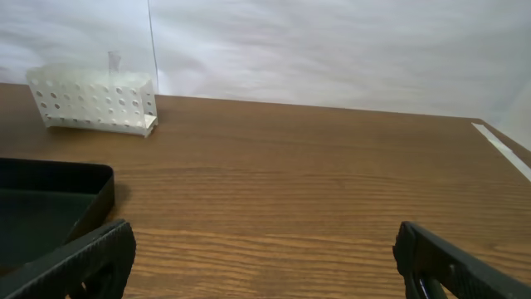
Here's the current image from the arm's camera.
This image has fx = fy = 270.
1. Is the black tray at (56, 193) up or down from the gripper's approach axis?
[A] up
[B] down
[B] down
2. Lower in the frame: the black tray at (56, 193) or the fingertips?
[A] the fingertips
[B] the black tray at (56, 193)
[A] the fingertips
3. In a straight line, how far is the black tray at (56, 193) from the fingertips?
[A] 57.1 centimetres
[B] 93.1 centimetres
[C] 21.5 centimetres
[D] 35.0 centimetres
[D] 35.0 centimetres
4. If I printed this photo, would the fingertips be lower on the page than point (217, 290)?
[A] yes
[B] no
[B] no
